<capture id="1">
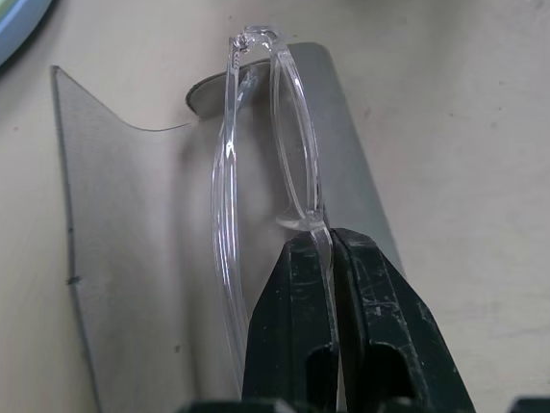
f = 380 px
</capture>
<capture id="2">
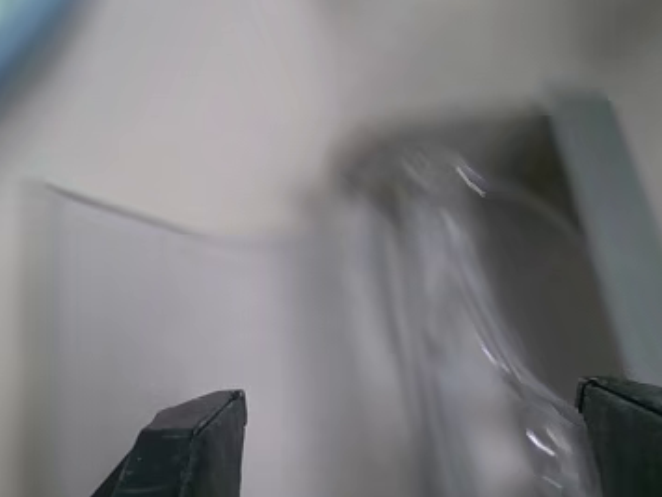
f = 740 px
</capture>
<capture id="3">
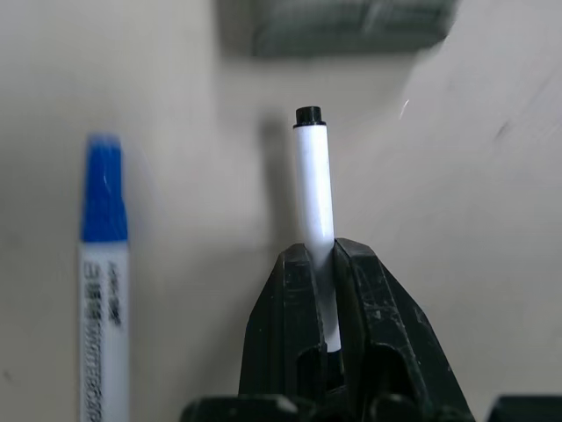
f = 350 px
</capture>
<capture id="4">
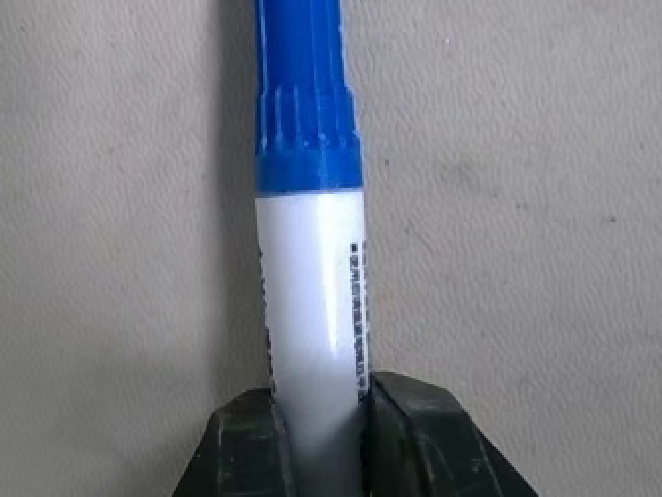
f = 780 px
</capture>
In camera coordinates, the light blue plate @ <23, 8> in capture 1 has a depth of 16 cm.
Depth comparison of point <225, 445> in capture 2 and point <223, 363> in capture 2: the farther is point <223, 363> in capture 2.
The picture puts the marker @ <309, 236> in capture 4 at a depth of 9 cm.
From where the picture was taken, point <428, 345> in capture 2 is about 14 cm away.
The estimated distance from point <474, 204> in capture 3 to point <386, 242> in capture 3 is 3 cm.
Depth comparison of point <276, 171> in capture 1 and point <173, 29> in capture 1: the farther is point <173, 29> in capture 1.
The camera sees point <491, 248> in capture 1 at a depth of 13 cm.
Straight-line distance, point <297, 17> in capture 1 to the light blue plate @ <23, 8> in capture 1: 12 cm.
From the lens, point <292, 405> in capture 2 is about 15 cm away.
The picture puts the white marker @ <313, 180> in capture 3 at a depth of 9 cm.
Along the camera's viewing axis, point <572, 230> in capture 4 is 11 cm out.
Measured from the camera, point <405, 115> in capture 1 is 14 cm away.
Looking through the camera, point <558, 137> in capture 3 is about 12 cm away.
